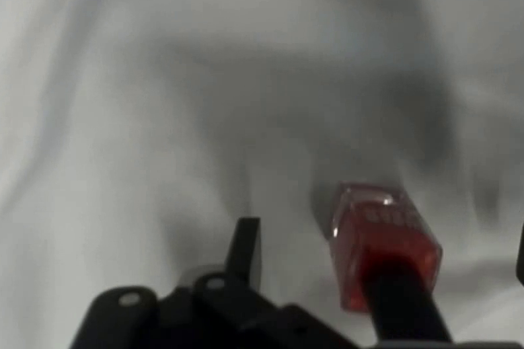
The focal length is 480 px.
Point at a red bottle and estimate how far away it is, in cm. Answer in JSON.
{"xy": [381, 232], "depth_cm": 14.4}
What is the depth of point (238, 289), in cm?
11.3
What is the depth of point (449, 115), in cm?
16.8
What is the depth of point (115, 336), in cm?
9.6
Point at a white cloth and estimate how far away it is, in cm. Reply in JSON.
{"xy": [143, 77], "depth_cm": 16.0}
